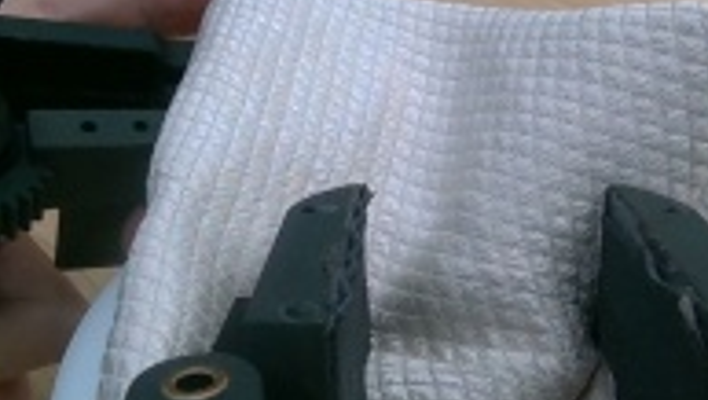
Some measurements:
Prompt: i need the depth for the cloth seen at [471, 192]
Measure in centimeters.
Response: Approximately 11.5 centimeters.

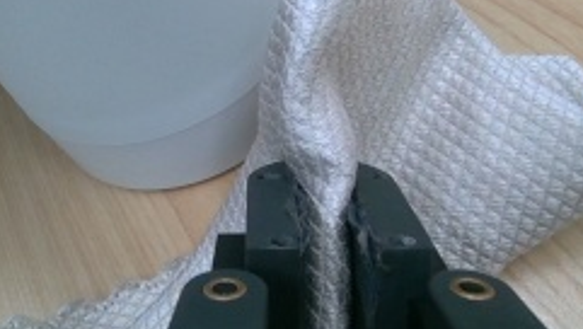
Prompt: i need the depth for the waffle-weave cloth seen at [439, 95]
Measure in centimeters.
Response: Approximately 11.4 centimeters.

